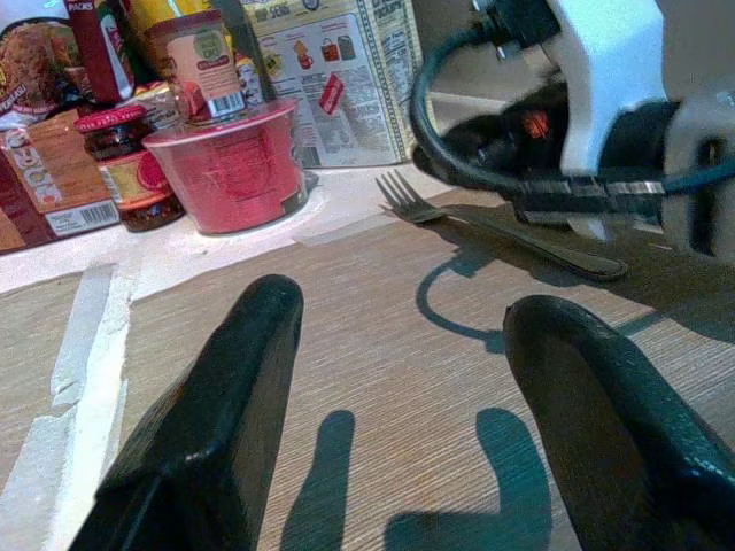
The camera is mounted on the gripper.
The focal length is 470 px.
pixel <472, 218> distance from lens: 31 cm
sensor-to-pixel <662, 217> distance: 16 cm
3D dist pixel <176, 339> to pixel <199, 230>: 17 cm
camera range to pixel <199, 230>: 40 cm
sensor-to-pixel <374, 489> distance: 15 cm
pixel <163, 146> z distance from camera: 35 cm
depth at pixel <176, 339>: 25 cm
